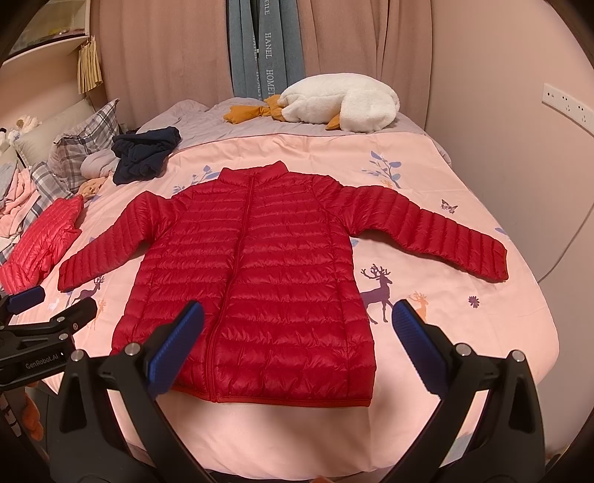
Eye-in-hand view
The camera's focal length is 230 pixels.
Find the distance between pixel (141,84) and pixel (183,74).
(A) 19.3 centimetres (B) 60.1 centimetres (C) 34.0 centimetres (D) 106.1 centimetres

C

What's the distance to pixel (268,336) from the camera position?
(A) 50.5 centimetres (B) 27.1 centimetres

B

Checking: how far is pixel (141,84) from my camera right now?
(A) 185.2 centimetres (B) 104.3 centimetres (C) 584.5 centimetres (D) 329.0 centimetres

B

